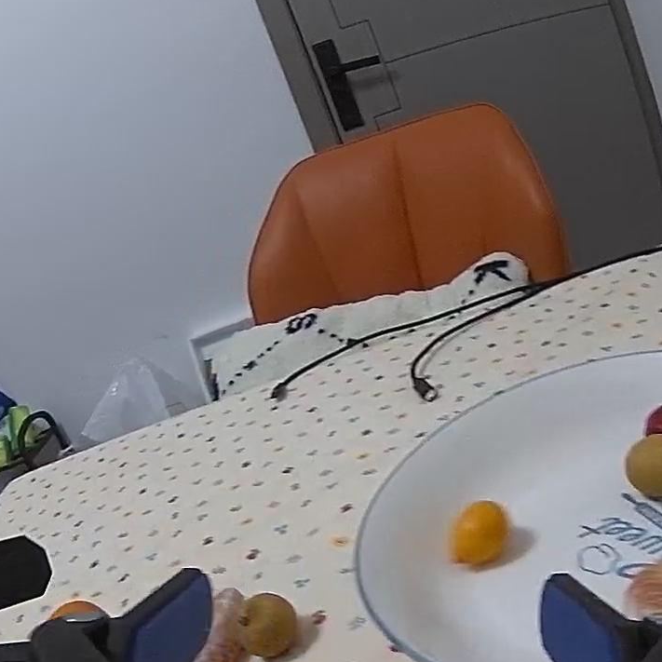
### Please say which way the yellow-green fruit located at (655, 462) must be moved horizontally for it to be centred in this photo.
left

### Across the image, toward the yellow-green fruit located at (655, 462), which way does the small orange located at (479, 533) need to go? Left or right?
right

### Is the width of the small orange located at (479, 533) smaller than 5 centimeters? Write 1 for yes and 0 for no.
1

